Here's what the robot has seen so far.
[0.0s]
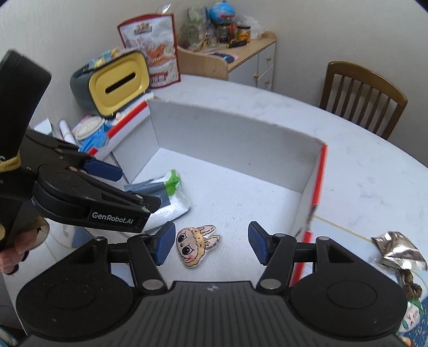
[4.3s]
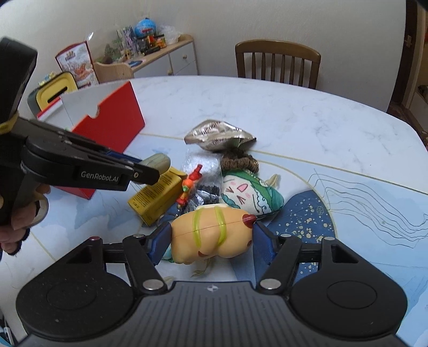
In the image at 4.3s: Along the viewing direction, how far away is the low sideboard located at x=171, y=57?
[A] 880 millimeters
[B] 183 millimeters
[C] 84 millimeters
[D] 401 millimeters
[A] 880 millimeters
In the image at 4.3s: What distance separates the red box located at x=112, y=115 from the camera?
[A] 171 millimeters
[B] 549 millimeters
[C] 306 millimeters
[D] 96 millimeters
[C] 306 millimeters
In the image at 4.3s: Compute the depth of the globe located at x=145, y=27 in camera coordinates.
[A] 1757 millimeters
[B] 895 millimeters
[B] 895 millimeters
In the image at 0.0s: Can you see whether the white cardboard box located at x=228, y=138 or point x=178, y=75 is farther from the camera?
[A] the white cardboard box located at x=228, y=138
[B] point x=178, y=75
[B] point x=178, y=75
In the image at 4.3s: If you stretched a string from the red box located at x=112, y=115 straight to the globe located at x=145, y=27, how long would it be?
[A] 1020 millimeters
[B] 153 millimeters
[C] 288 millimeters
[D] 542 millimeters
[A] 1020 millimeters
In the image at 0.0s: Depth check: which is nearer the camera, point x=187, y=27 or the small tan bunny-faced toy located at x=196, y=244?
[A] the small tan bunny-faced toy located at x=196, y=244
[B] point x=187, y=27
[A] the small tan bunny-faced toy located at x=196, y=244
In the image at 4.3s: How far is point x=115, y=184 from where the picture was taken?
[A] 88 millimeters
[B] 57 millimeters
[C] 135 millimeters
[C] 135 millimeters
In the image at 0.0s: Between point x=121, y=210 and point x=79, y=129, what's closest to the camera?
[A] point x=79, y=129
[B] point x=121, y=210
[B] point x=121, y=210
